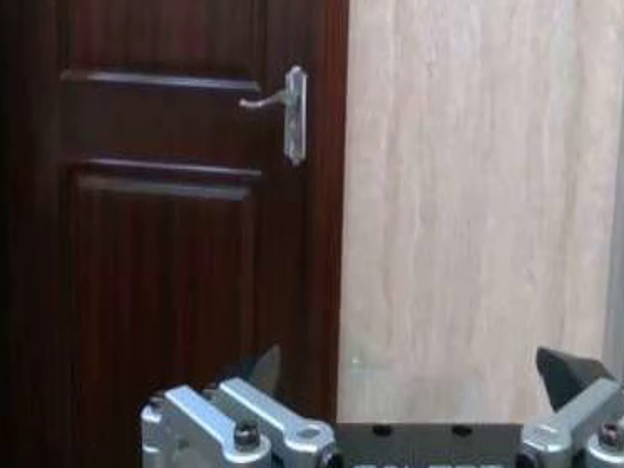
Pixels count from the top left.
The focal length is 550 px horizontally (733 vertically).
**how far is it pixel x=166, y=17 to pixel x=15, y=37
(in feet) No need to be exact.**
1

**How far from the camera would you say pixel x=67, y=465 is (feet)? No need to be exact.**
4

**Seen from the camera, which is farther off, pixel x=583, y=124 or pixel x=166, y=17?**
pixel x=166, y=17

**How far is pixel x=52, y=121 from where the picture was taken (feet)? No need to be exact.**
4

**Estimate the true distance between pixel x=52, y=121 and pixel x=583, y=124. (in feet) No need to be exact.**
4

